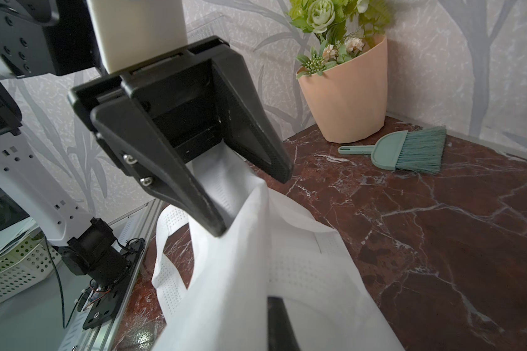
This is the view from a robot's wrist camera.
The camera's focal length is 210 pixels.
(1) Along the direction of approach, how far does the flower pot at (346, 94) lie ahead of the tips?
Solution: The flower pot at (346, 94): 0.401m.
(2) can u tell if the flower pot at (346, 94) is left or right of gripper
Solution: My answer: right.
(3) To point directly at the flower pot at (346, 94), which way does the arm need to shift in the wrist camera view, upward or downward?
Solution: Camera frame says up.
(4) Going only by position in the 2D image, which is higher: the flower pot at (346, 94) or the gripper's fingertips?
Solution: In the 2D image, the flower pot at (346, 94) appears higher than the gripper's fingertips.
